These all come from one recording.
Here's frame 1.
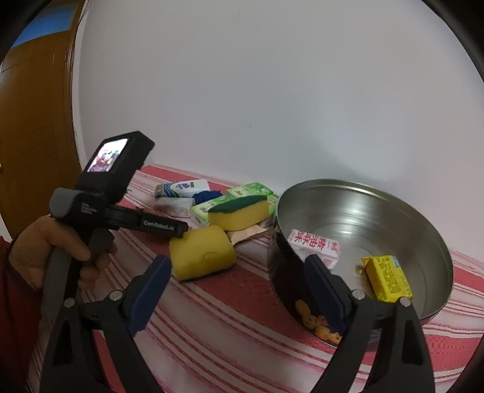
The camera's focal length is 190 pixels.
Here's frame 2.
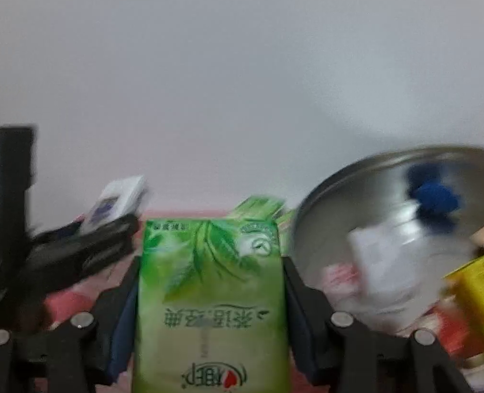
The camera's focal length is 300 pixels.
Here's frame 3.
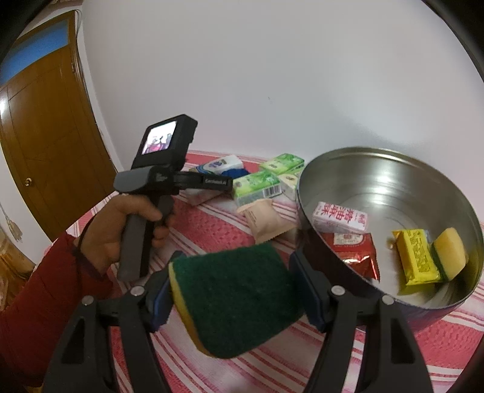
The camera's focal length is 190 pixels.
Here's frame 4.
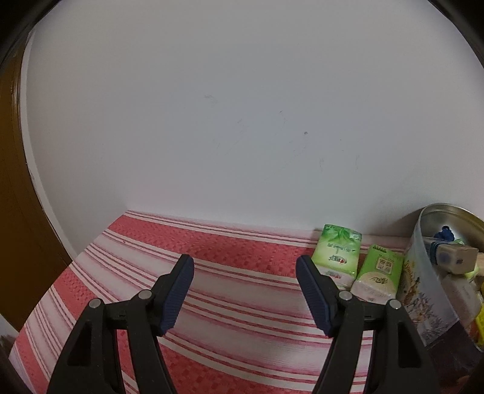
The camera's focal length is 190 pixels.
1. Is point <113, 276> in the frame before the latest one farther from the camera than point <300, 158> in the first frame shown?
no
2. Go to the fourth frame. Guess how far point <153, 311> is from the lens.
6.6 centimeters
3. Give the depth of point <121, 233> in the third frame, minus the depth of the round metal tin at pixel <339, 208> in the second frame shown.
-8.3 centimeters
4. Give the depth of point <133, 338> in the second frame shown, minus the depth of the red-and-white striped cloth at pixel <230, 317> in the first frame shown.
-7.9 centimeters
